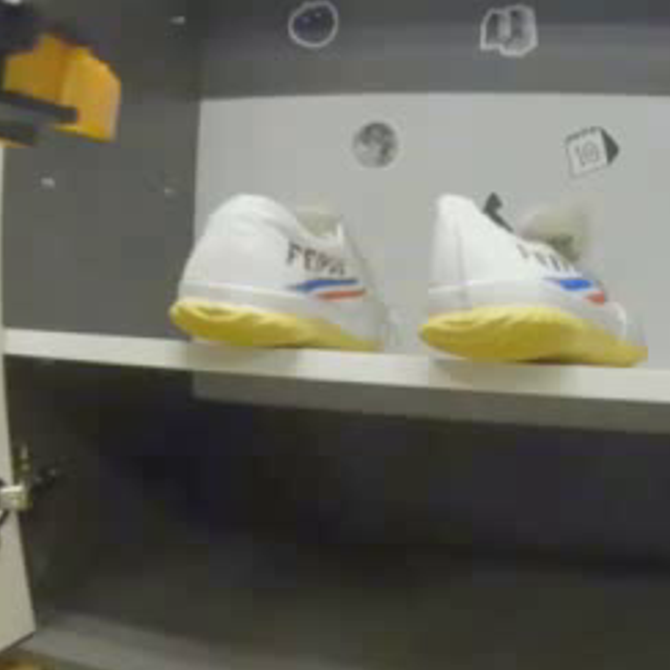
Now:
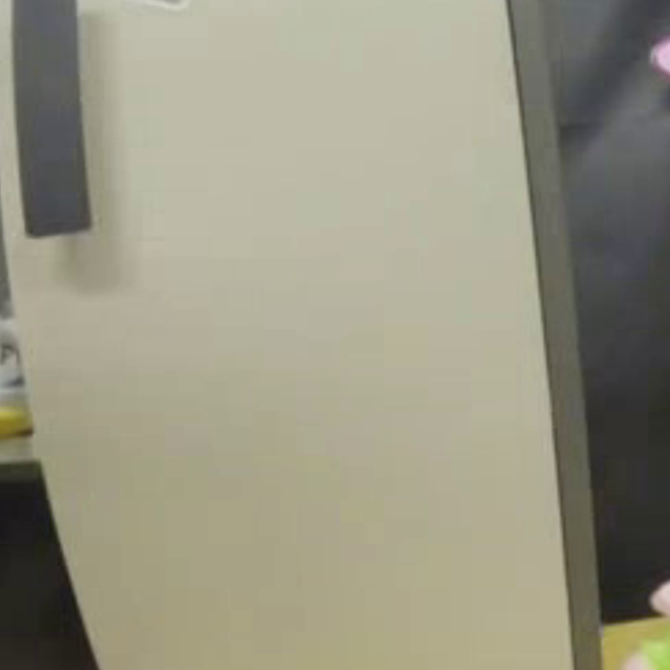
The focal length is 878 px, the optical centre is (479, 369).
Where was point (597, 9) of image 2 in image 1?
out of view
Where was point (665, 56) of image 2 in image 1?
out of view
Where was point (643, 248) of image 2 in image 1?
out of view
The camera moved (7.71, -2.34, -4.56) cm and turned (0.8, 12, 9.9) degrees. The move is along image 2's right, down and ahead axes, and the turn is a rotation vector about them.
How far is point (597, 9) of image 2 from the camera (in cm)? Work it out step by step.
Match in image 1: out of view, so can't triangulate
Depth ≈ 92.8 cm
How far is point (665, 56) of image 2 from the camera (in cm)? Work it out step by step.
Match in image 1: out of view, so can't triangulate
Depth ≈ 92.5 cm
